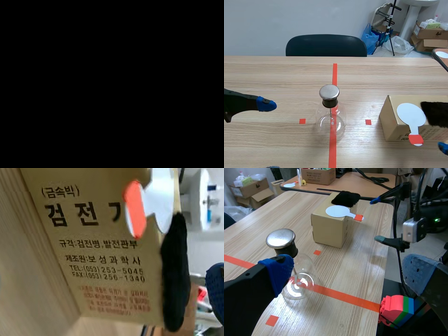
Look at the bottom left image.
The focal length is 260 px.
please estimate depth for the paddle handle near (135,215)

14.0 centimetres.

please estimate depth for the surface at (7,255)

19.6 centimetres.

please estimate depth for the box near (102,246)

21.3 centimetres.

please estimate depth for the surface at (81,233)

21.4 centimetres.

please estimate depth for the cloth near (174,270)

20.7 centimetres.

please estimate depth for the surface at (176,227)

22.3 centimetres.

